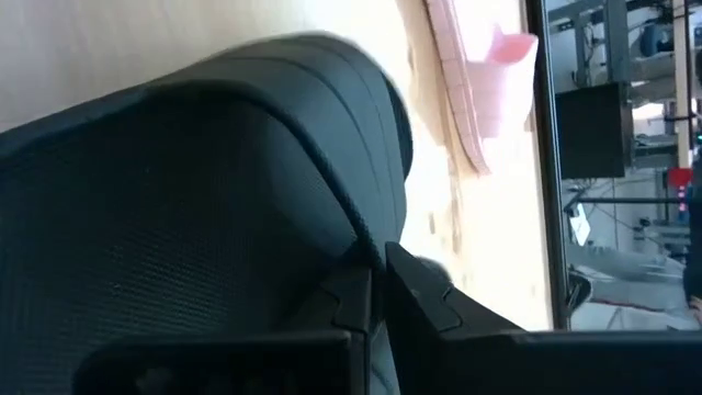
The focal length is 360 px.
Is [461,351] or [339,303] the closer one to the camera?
[461,351]

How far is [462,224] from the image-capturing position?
361 mm

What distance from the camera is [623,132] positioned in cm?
237.8

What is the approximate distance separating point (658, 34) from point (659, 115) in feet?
2.063

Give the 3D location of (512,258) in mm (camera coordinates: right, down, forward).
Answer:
(202, 77, 441)

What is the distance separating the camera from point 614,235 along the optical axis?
10.863 ft

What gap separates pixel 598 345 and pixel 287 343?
0.101ft

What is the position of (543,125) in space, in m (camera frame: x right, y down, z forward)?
(0.274, -0.100, 0.502)

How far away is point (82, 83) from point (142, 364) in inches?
6.42

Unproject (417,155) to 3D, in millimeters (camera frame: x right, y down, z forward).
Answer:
(59, -36, 312)

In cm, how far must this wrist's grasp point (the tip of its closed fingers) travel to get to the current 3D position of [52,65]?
15.4

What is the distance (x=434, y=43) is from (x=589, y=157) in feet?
8.959

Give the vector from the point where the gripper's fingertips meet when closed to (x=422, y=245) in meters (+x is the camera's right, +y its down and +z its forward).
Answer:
(0.054, 0.024, 0.205)

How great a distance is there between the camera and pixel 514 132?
37.4 centimetres

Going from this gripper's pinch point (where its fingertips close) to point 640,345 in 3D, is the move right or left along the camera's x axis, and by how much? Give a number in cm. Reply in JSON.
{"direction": "right", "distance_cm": 1.8}

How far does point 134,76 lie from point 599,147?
296.3 centimetres

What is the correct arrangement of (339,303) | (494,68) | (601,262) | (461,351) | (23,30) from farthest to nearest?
(601,262), (494,68), (23,30), (339,303), (461,351)

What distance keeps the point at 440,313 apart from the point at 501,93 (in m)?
0.310

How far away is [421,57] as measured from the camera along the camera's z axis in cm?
32.0

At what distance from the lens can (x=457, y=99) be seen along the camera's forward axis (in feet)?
1.116

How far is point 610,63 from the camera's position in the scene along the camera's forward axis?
2.894m

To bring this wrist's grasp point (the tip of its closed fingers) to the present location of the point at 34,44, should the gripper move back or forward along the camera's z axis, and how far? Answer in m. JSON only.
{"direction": "forward", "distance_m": 0.032}

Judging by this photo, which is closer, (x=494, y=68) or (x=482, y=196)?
(x=494, y=68)

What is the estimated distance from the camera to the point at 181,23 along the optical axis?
0.180 m

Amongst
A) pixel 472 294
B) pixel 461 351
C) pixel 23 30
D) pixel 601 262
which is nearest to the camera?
pixel 461 351

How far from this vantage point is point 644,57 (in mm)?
2791

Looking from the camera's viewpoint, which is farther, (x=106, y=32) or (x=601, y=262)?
(x=601, y=262)
